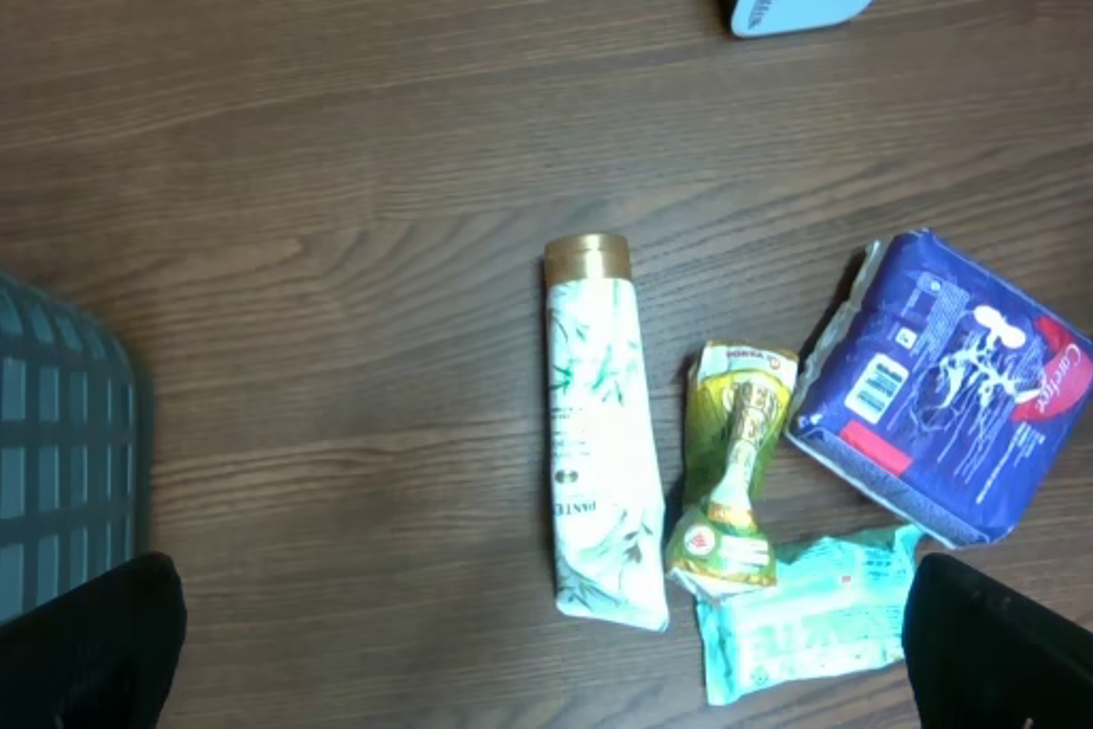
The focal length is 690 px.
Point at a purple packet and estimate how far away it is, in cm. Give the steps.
Location: (949, 375)
Opposite edges: (873, 496), (1007, 284)
Size in pixels = √((1007 − 873)² + (496 − 284)²) = 251 px
Actual size ≈ 13.3 cm
Depth = focal length × actual size / size in pixels = 690 × 13.3 / 251 = 36.6 cm
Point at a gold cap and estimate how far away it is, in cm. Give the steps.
Location: (585, 258)
Opposite edges: (546, 261), (628, 255)
Size in pixels = √((628 − 546)² + (261 − 255)²) = 82 px
Actual size ≈ 4.6 cm
Depth = focal length × actual size / size in pixels = 690 × 4.6 / 82 = 38.7 cm
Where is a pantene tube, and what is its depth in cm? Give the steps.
Location: (604, 472)
Opposite edges: (597, 234), (611, 618)
Size in pixels = √((611 − 597)² + (618 − 234)²) = 384 px
Actual size ≈ 20.3 cm
Depth = focal length × actual size / size in pixels = 690 × 20.3 / 384 = 36.5 cm
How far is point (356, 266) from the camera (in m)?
0.417
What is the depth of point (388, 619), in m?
0.392
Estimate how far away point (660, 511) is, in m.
0.365
